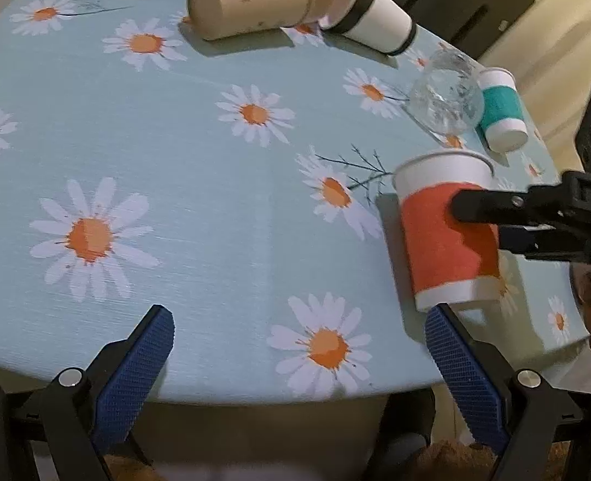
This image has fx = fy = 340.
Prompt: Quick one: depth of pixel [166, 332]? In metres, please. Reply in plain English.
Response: I'd estimate 0.111 m.

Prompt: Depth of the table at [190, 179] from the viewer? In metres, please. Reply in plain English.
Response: 0.180 m or so.

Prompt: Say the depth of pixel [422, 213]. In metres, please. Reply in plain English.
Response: Somewhere near 0.194 m.

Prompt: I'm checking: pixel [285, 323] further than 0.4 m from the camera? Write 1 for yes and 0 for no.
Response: 0

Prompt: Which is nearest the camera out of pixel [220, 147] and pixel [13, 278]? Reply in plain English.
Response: The nearer one is pixel [13, 278].

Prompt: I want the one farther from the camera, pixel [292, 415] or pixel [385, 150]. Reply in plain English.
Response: I think pixel [292, 415].

